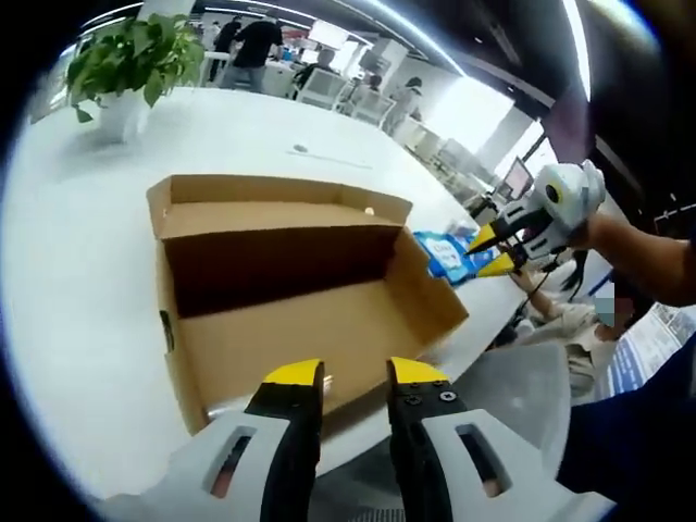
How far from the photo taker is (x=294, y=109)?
0.773m

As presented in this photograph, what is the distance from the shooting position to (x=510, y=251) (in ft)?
0.734

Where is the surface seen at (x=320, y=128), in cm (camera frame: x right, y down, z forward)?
(-13.0, -46.2, 71.5)

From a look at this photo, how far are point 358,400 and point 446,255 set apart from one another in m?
0.331

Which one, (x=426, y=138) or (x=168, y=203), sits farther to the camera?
(x=426, y=138)

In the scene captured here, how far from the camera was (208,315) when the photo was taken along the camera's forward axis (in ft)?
0.632

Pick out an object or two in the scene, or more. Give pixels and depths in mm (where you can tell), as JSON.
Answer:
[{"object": "open cardboard shoe box", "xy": [315, 327], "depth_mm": 249}, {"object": "seated person", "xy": [560, 315]}, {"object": "white table", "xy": [76, 283]}, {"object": "potted plant", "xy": [125, 60]}]

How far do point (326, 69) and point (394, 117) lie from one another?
152.7cm

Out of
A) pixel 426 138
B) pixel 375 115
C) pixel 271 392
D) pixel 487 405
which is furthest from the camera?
pixel 426 138

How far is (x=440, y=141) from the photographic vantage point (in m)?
3.837

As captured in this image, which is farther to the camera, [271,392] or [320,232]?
[320,232]

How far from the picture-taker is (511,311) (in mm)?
529

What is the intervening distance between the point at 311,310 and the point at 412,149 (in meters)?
4.618

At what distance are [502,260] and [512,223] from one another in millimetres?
53

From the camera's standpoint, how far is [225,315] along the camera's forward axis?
204 millimetres

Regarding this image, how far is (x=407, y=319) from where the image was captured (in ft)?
1.046

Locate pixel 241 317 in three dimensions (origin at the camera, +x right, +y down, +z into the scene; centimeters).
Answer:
(-12.0, 6.1, 21.3)

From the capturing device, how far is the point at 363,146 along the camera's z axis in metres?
0.785
